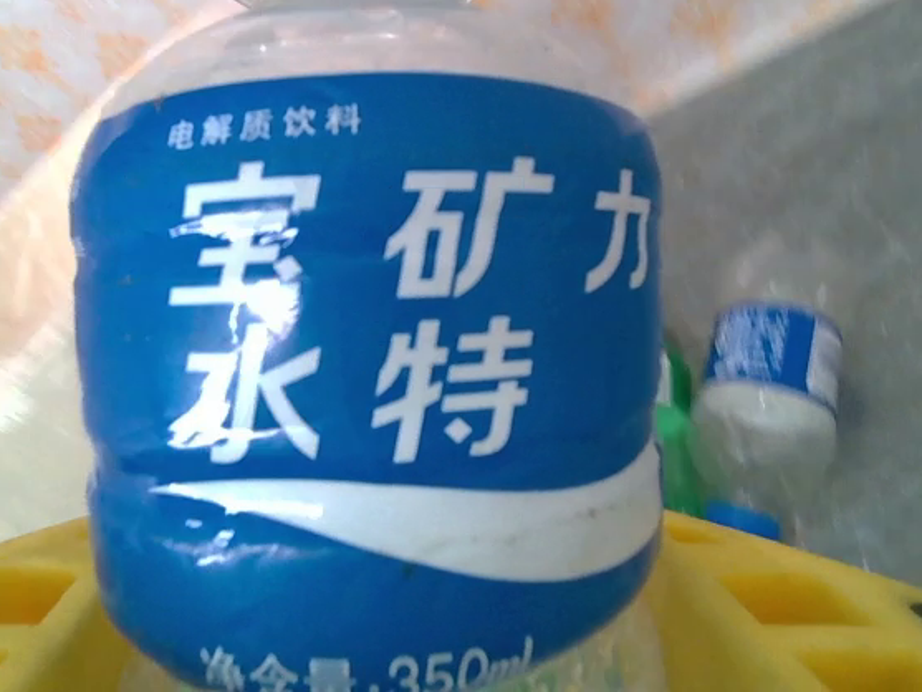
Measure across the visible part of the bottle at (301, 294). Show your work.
Real span ≈ 6.1 cm
Edge pixels: (77, 296), (658, 293)
Span in the image = √((658 - 77)² + (296 - 293)²) = 581 px
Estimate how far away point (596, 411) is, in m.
0.061
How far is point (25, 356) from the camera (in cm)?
15.6
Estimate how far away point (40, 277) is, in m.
0.376
